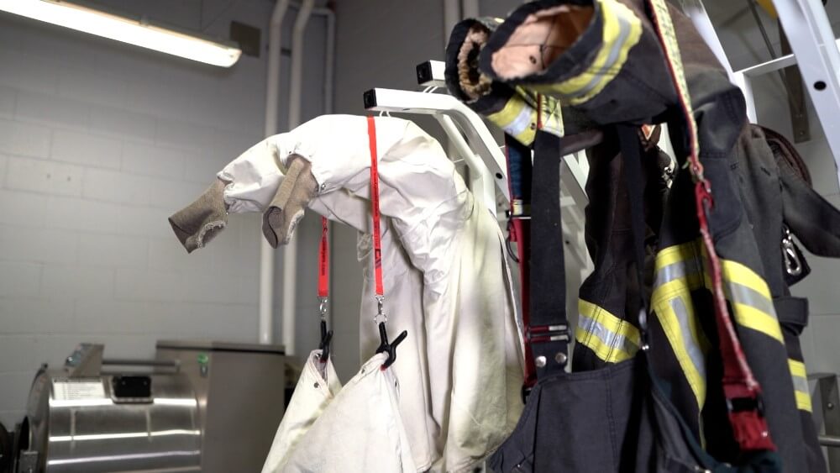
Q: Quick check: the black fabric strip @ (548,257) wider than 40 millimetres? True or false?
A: True
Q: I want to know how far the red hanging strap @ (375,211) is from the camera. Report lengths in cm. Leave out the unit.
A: 190.3
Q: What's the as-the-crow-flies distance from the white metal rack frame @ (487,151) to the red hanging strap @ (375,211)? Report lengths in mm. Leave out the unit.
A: 387
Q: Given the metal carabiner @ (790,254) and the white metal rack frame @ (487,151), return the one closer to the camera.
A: metal carabiner
